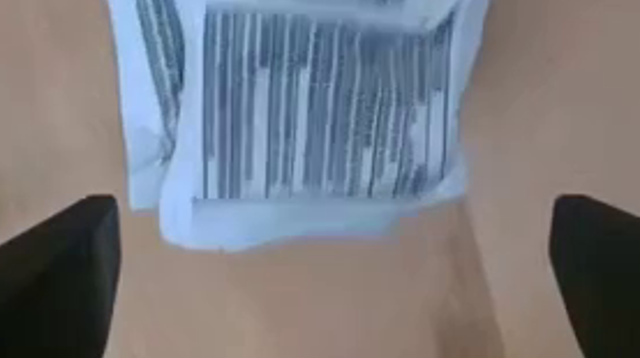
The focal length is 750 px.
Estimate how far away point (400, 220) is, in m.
0.143
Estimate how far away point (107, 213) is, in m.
0.101
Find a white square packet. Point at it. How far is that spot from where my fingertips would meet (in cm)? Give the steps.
Where the fingertips would meet: at (346, 234), depth ≈ 11.0 cm
White square packet: at (324, 75), depth ≈ 12.9 cm
Forward = object depth - fingertip depth = 12.9 - 11.0 = 1.9 cm
Right of the fingertips ≈ -0.2 cm
Down from the fingertips ≈ -2.4 cm
Total distance = √(forward² + right² + down²) = √(1.9² + (-0.2)² + (-2.4)²) = 3.1 cm
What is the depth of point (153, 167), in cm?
13.3
